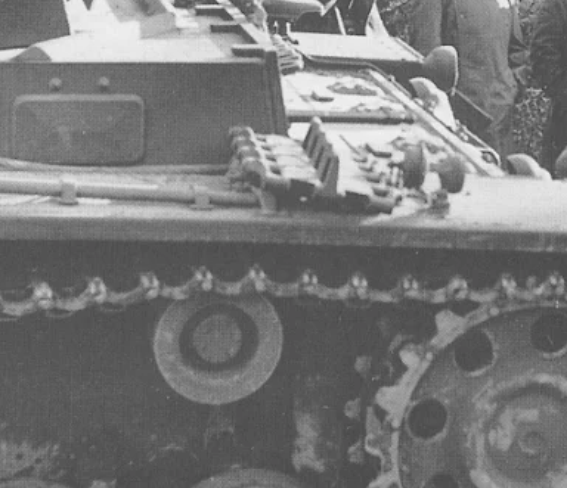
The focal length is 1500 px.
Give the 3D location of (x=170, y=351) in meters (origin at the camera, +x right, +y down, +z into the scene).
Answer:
(-0.36, 0.34, 4.81)

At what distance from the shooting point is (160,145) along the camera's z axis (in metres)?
5.13

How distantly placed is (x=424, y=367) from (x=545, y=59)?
504 cm

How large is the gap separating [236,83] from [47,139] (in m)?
0.67

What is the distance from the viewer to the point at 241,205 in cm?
456

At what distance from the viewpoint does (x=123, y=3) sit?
729cm

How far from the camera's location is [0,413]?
5.07m

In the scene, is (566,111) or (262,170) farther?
(566,111)

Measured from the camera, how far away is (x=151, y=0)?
7.13 metres

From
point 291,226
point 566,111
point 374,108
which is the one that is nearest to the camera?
point 291,226

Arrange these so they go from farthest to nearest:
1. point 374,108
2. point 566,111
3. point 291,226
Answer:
point 566,111
point 374,108
point 291,226

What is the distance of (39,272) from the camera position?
4.65m

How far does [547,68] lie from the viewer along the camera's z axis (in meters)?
9.32

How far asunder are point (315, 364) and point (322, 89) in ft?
5.76

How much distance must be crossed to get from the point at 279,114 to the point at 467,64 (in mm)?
4533

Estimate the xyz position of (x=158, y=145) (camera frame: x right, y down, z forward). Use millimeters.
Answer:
(-422, -336, 5131)

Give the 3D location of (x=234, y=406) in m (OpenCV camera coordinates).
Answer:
(-0.17, 0.55, 5.17)

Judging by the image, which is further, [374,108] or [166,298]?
[374,108]

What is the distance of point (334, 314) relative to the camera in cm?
509

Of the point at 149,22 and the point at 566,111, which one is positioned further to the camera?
the point at 566,111

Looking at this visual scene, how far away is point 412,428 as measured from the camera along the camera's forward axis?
488 cm

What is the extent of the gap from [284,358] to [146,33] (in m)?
1.71

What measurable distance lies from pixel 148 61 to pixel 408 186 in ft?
3.47
